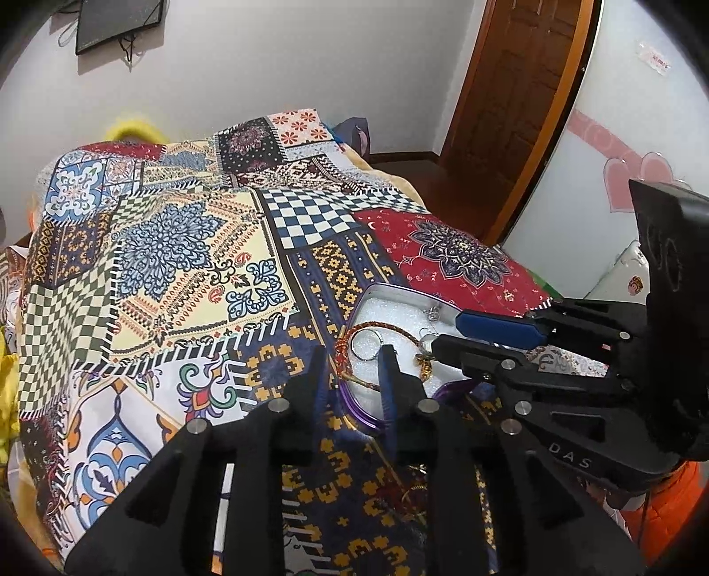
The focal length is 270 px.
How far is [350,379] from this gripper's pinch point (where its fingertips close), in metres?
0.02

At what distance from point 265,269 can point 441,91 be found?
2055 mm

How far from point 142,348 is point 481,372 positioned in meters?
0.23

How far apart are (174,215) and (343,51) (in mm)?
1400

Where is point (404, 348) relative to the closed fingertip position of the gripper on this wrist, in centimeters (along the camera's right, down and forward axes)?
(3.3, 0.7, 4.4)

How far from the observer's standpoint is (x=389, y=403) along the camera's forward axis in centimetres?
8.8

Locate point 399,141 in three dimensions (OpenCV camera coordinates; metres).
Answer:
(0.317, -1.042, 1.759)

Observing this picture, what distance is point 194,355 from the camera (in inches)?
6.71

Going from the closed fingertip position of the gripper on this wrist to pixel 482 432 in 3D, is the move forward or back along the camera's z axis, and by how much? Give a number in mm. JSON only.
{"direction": "back", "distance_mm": 62}

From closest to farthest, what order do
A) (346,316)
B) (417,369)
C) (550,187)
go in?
(417,369)
(346,316)
(550,187)

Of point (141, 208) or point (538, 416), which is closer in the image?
point (538, 416)

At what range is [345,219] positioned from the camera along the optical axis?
285mm

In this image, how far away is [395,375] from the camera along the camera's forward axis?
0.331ft

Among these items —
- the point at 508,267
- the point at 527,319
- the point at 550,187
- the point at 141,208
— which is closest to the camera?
the point at 527,319

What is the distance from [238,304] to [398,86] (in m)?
1.77

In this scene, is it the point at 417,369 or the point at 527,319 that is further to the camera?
the point at 417,369

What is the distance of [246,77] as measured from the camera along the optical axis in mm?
911

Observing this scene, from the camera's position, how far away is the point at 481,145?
5.240 feet

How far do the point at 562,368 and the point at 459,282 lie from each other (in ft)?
0.41

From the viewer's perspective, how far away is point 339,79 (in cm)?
116.5

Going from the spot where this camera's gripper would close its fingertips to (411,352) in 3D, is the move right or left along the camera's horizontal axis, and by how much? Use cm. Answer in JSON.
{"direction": "right", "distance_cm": 3.7}

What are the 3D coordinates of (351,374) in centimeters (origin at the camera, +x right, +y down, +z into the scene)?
(-0.2, 4.8, 14.2)

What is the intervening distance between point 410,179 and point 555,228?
110.8 cm

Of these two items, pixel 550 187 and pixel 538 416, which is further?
pixel 550 187

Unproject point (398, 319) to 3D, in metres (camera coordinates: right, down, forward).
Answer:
(0.030, 0.024, 0.191)

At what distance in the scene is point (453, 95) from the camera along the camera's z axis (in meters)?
1.58

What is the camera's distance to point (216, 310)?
19.7 centimetres
